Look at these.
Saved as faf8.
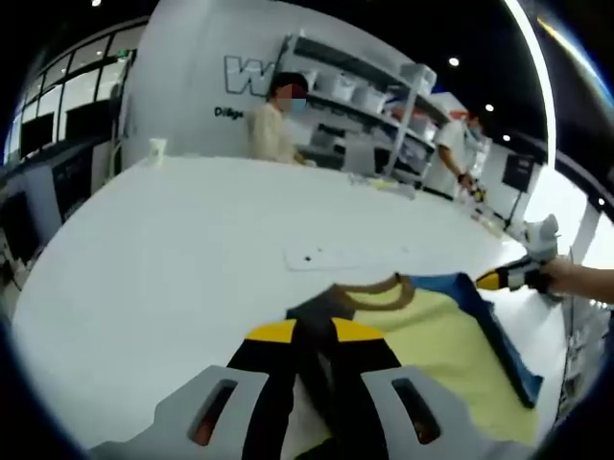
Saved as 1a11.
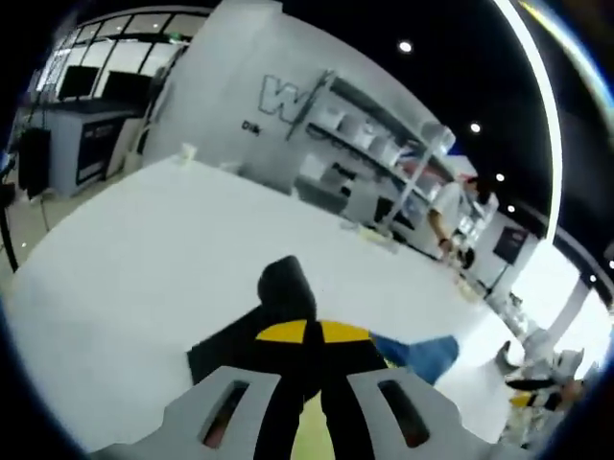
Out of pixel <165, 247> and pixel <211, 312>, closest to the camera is pixel <211, 312>.
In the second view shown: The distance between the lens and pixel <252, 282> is 16.7 centimeters.
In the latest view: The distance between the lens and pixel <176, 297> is 14.7 centimeters.
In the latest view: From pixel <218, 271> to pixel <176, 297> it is 4.8 centimeters.
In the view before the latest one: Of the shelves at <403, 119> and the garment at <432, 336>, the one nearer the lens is the garment.
